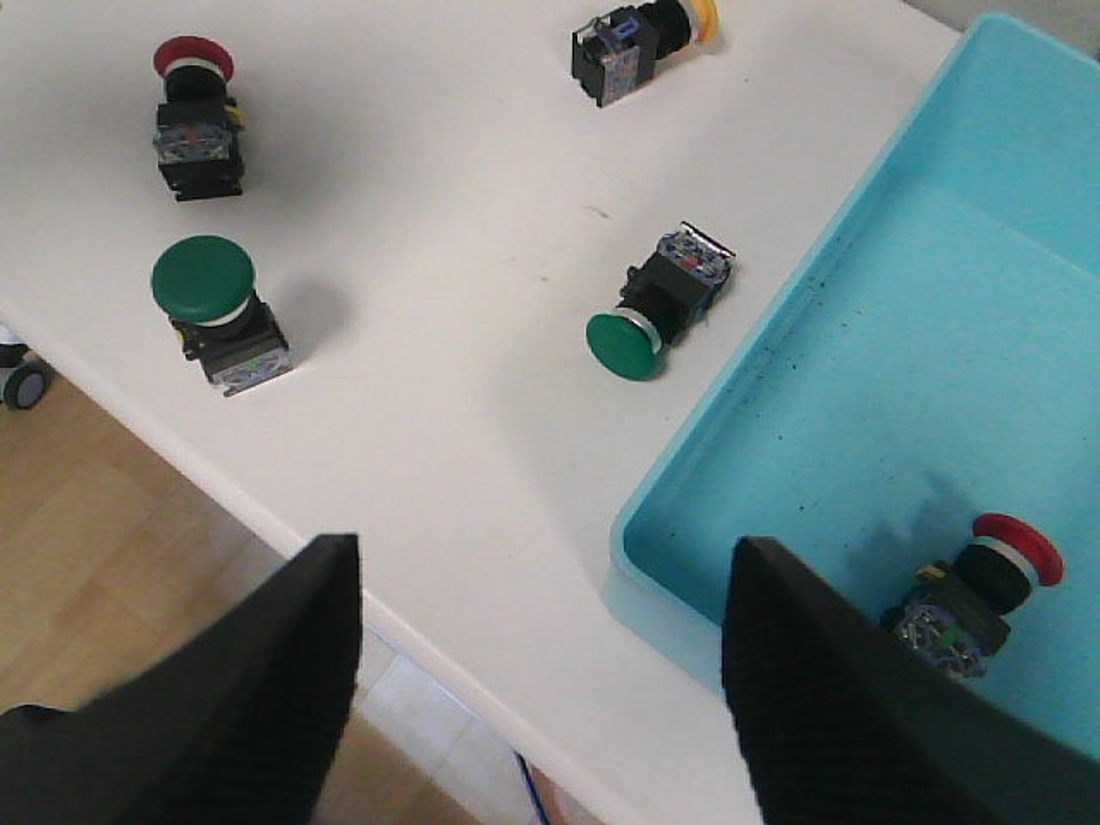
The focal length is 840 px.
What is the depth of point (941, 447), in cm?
40.2
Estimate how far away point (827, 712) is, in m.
0.084
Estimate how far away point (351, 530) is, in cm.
36.8
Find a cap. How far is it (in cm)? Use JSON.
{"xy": [203, 275], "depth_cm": 32.5}
